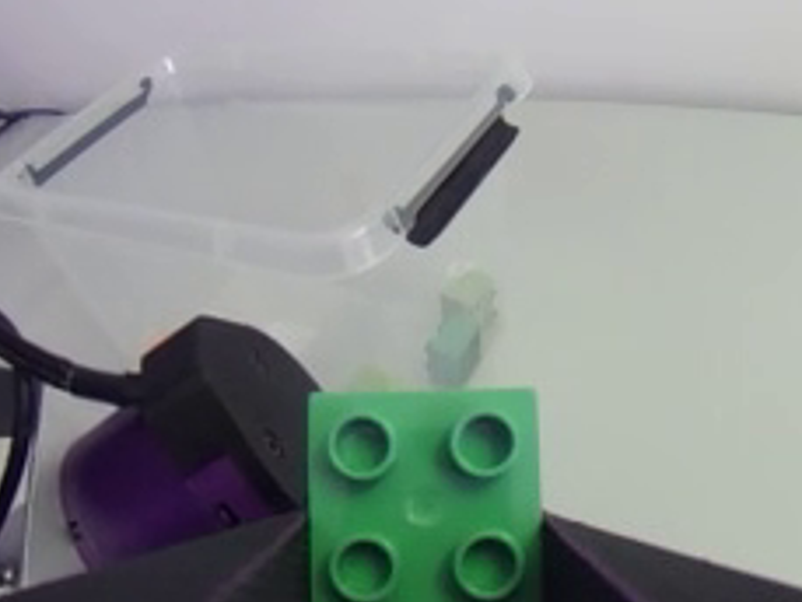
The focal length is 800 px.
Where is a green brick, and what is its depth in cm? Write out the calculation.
Position in the image: (425, 491)
Opposite edges: (306, 505), (541, 505)
Size in pixels = 541 − 306 = 235 px
Real size ≈ 3.3 cm
Depth = focal length × real size / size in pixels = 800 × 3.3 / 235 = 11.2 cm
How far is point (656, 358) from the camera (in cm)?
47.4
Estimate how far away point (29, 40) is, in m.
0.934
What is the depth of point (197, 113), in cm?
54.7
